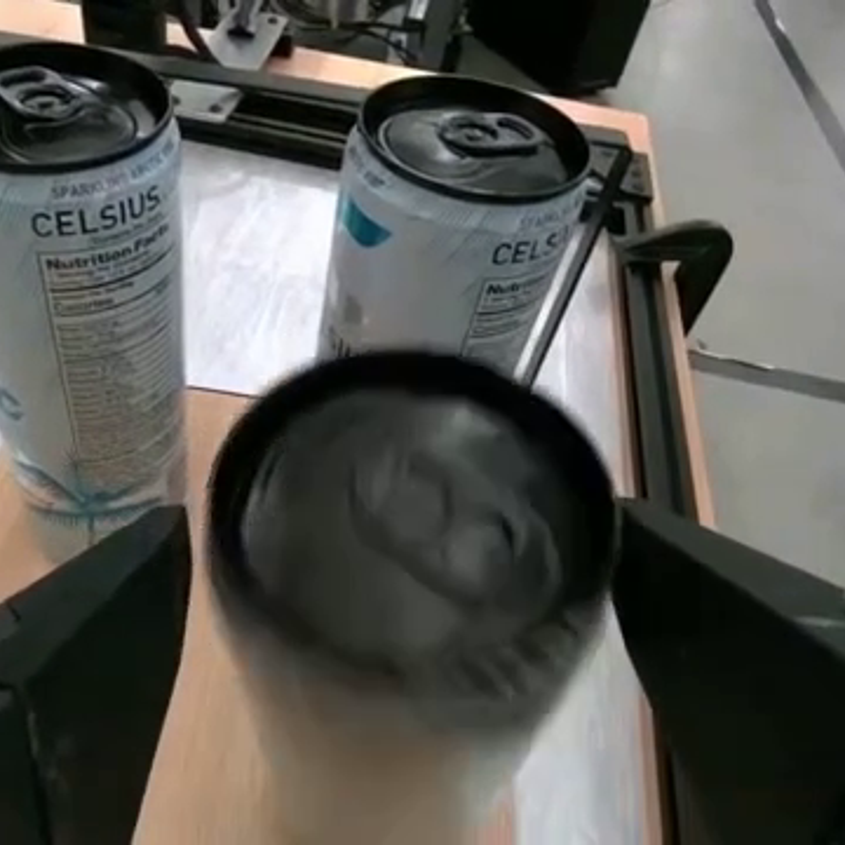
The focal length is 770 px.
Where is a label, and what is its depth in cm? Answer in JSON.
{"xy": [442, 259], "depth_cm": 16.9}
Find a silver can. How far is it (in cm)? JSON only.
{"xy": [468, 156], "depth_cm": 17.3}
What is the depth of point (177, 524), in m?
0.099
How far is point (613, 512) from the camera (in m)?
0.100
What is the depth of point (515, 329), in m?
0.189
